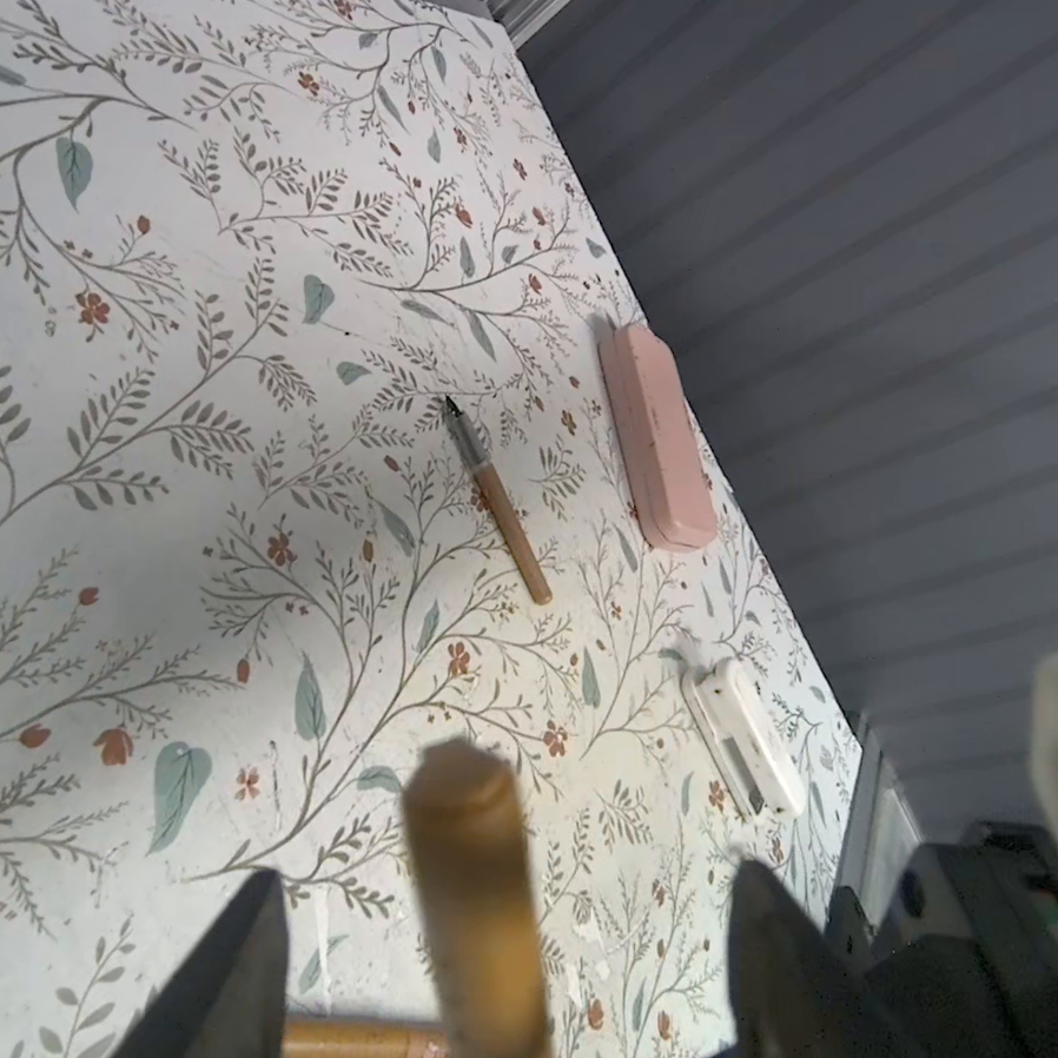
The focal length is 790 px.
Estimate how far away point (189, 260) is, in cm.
34.6
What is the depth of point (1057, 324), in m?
0.617
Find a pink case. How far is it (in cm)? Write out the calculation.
Position in the image: (672, 491)
Edges: (627, 327), (686, 551)
Apparent size = sqrt((686 - 627)^2 + (551 - 327)^2) = 232 px
Real size ≈ 16.4 cm
Depth = focal length * real size / apparent size = 790 * 16.4 / 232 = 55.8 cm
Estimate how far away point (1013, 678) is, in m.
0.699
